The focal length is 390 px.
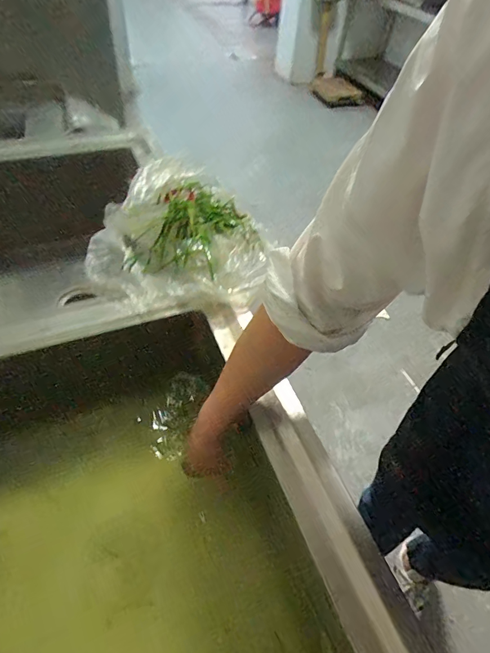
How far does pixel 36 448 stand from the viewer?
1.938 feet

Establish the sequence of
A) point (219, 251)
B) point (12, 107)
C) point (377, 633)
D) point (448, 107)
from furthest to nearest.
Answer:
1. point (12, 107)
2. point (219, 251)
3. point (377, 633)
4. point (448, 107)

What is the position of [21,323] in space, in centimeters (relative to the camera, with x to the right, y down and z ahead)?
(-34.2, -0.4, 60.2)

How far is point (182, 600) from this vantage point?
53.7cm

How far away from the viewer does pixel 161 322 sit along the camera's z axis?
25.72 inches

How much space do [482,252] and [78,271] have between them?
1085 millimetres

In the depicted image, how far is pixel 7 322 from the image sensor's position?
1.953ft

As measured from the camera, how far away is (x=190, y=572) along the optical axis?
56.3 centimetres

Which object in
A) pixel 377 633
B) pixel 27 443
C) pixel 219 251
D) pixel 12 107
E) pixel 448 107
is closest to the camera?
pixel 448 107

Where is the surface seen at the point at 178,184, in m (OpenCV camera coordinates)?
(-0.147, -0.312, 0.866)

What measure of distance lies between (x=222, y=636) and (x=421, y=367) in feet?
4.775

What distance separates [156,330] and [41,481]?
0.928 feet

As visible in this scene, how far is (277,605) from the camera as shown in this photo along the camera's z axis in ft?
1.784

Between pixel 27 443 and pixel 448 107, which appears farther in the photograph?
pixel 27 443

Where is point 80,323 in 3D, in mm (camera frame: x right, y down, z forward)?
(-258, -5, 614)

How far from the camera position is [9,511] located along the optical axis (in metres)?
0.557

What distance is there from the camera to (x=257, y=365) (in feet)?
1.611

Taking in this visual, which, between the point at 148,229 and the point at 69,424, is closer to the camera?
the point at 69,424

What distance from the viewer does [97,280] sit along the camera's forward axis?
690mm

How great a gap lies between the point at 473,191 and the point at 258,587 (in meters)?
0.573

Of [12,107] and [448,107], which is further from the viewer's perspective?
[12,107]

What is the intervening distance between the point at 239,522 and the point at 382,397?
1232mm

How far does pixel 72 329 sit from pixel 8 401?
134 mm
